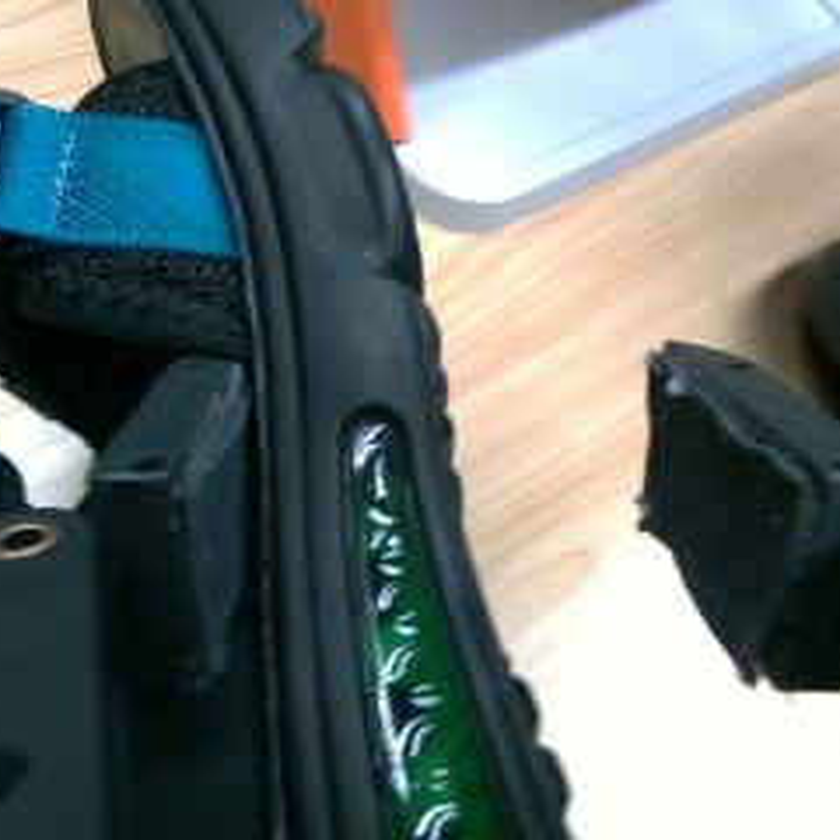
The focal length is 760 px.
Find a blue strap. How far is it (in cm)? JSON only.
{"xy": [26, 169], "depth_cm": 11.1}
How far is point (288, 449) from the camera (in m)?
0.090
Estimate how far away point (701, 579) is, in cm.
9.1
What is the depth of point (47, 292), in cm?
11.0
